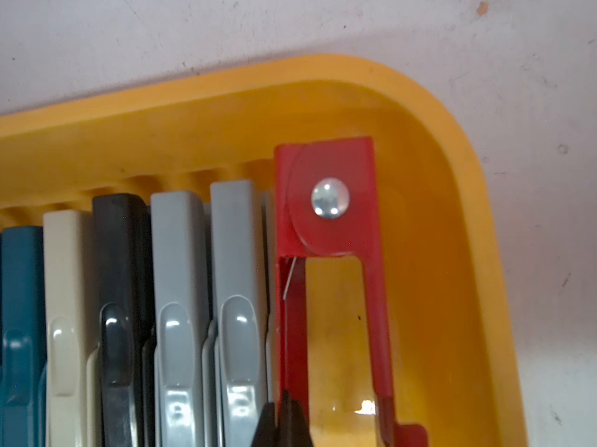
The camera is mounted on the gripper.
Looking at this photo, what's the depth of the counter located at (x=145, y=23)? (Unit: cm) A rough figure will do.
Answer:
20
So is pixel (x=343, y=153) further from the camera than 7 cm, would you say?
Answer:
Yep
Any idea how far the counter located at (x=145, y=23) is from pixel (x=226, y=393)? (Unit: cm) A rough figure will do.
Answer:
21
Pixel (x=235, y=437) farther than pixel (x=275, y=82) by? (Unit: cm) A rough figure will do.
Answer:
3
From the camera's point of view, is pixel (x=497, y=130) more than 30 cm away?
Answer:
Nope
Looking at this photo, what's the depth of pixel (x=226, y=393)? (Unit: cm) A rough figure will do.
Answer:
14
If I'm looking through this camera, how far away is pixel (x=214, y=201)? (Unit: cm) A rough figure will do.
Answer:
15
